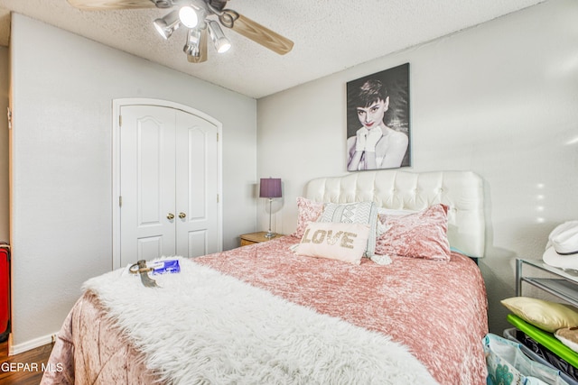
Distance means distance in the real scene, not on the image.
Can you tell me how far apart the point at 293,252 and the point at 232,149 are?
2000mm

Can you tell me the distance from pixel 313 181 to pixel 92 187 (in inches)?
86.7

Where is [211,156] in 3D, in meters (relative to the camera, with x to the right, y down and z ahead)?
(-0.99, -0.46, 3.11)

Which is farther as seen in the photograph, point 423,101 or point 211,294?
point 423,101

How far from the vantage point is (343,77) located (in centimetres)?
273

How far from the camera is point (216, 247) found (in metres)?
3.15

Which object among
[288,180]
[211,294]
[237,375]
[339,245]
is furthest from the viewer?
[288,180]

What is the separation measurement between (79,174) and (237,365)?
2.37 m

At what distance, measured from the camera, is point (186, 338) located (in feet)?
2.45

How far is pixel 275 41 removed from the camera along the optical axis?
1677 millimetres

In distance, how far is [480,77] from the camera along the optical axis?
1.95 m

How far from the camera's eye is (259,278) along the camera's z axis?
1.32 meters

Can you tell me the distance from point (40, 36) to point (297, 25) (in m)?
2.09

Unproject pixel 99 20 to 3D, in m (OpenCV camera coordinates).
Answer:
(-1.52, -1.39, 1.95)

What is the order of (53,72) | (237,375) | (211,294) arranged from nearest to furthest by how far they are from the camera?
(237,375), (211,294), (53,72)

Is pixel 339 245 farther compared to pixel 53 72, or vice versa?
pixel 53 72

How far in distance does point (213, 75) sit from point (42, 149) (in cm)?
179

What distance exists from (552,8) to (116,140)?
12.0ft

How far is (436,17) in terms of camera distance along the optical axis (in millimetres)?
1887

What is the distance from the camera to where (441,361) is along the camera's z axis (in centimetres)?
74

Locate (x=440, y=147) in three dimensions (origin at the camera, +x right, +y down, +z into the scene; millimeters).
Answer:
(1329, -397, 2125)

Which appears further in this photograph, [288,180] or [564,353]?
[288,180]

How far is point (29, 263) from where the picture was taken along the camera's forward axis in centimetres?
190
